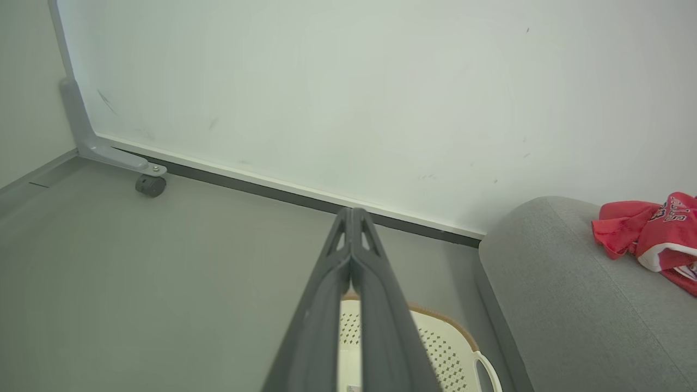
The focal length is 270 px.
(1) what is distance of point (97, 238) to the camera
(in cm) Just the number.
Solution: 53.1
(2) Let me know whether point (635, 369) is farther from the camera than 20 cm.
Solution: yes
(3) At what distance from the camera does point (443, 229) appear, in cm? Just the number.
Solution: 82.3
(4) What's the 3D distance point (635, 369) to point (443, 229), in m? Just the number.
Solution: 0.518
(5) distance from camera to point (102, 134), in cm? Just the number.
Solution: 66.1
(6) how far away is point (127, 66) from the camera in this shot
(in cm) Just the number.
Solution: 56.4
